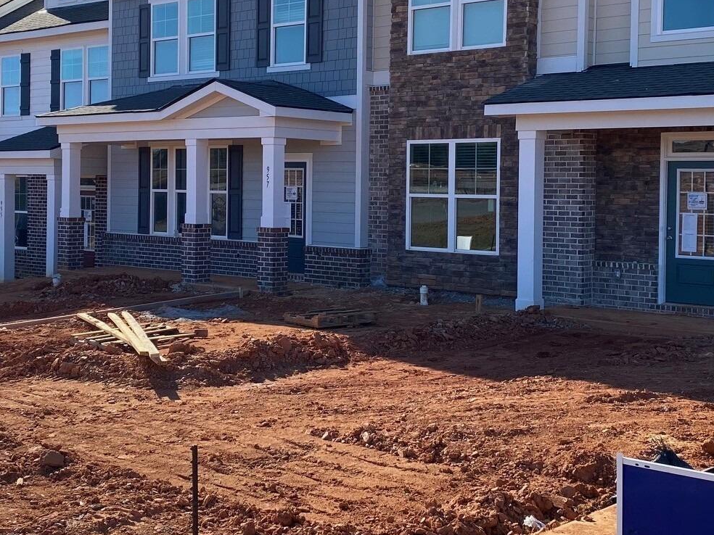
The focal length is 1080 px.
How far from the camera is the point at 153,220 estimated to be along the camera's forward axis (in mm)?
25079

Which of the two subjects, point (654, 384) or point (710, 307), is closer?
point (654, 384)

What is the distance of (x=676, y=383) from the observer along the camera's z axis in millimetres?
11710

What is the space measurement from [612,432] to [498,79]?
10108mm

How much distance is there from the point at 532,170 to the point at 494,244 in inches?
86.1

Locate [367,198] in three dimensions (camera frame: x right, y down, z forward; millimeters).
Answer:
(203, -1329, 20788)

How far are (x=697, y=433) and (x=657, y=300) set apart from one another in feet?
26.8

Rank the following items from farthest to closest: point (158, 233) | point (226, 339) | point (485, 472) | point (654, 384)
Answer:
1. point (158, 233)
2. point (226, 339)
3. point (654, 384)
4. point (485, 472)

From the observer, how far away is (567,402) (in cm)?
1077

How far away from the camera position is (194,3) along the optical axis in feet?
78.0

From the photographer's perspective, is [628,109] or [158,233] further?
[158,233]

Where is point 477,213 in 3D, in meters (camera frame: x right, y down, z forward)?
(2.13, -0.96, 19.01)

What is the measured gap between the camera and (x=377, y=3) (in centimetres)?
2041

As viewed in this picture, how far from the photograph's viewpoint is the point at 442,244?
19511 mm

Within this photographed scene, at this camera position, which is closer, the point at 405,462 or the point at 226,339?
the point at 405,462

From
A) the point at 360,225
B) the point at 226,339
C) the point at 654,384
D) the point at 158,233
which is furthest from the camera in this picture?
the point at 158,233

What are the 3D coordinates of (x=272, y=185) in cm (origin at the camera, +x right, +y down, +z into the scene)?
(-158, -155, 2013)

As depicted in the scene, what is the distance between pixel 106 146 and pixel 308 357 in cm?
1400

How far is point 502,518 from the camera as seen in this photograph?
7235 millimetres

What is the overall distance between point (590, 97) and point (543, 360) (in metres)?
4.25

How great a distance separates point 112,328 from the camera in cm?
1547

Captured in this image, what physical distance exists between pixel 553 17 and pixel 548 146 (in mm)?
2257

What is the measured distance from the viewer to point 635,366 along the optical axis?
42.5 ft
